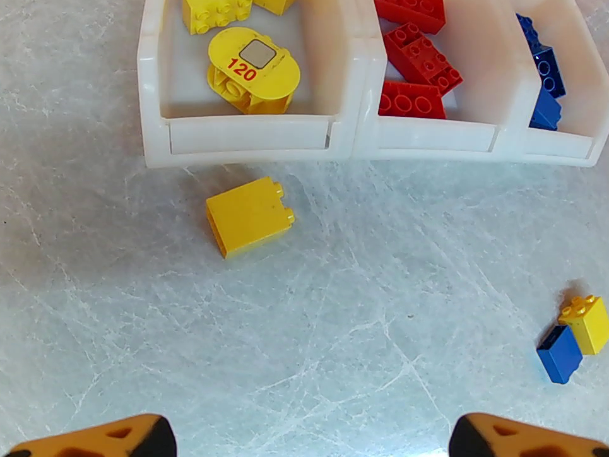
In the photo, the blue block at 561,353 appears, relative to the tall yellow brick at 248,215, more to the right.
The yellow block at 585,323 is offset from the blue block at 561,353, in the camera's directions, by 17 millimetres right, 24 millimetres up and 7 millimetres back.
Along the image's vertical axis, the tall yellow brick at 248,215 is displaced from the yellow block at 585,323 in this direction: up.
